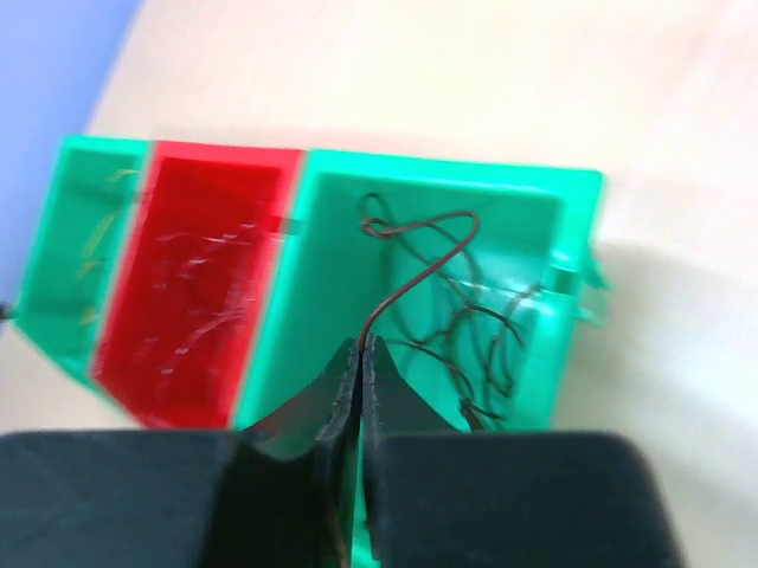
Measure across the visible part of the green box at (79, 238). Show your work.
Actual size ~ 16.0 cm
Edges: (51, 359), (103, 139)
Apparent size = sqrt((103 - 51)**2 + (359 - 139)**2) = 226 px
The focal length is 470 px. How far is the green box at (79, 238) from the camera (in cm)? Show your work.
Distance from the camera = focal length * actual size / apparent size = 470 * 16.0 / 226 = 33.3 cm
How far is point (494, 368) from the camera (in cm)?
22.0
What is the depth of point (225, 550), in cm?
3.2
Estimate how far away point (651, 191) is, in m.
0.201
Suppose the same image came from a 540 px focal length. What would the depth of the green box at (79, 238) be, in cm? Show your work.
Distance from the camera = focal length * actual size / apparent size = 540 * 16.0 / 226 = 38.2 cm
